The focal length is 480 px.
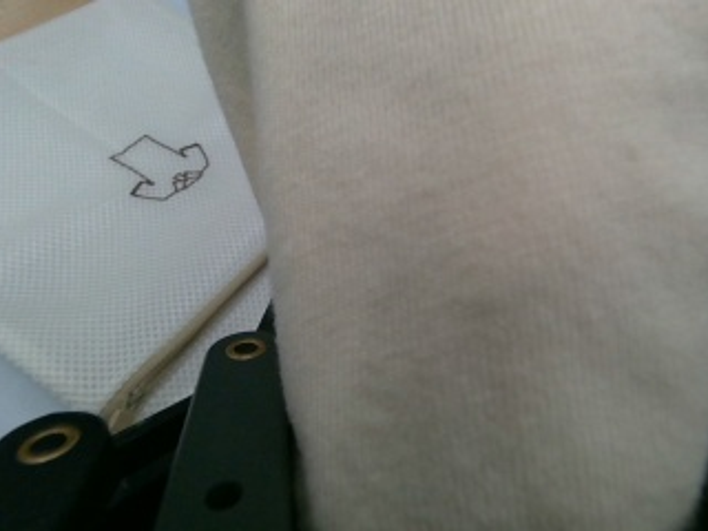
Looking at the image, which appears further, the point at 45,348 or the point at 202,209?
the point at 202,209

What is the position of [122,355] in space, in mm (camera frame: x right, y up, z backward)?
(-122, -47, -261)

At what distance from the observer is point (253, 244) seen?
31.1 centimetres

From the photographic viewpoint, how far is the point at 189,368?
266 millimetres

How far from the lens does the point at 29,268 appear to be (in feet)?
0.947

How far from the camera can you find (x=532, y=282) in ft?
0.181

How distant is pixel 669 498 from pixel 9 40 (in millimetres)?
511

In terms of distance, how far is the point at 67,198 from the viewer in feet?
1.058

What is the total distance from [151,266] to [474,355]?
0.913ft

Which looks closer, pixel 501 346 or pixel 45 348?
pixel 501 346

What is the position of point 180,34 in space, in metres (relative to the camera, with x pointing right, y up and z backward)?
(-0.153, 0.204, -0.431)

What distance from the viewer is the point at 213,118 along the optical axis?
37.7cm

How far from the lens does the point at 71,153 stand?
0.345 metres

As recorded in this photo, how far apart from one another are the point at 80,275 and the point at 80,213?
4.9 cm

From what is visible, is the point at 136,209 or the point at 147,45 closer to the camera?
the point at 136,209

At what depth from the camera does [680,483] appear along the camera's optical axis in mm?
54

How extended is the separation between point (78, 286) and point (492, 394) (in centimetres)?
28.9
